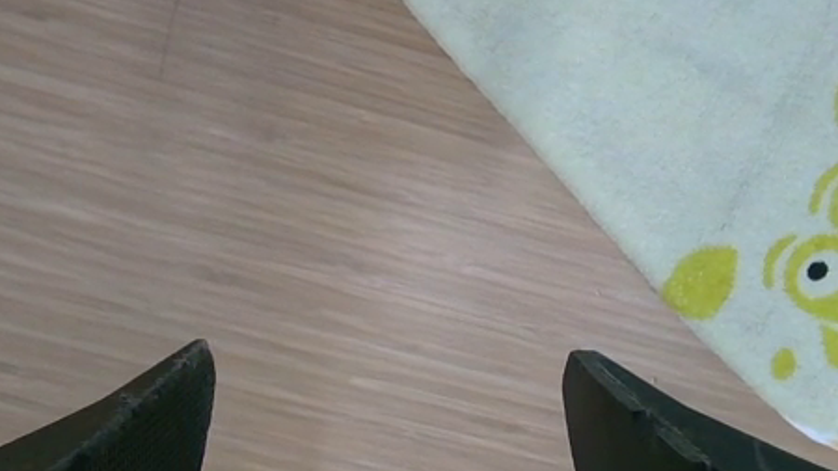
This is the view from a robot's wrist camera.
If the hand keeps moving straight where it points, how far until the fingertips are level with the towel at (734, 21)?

176 millimeters.

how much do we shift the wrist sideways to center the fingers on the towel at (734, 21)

133 millimeters to the right.

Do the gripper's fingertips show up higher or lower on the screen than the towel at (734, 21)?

Lower.

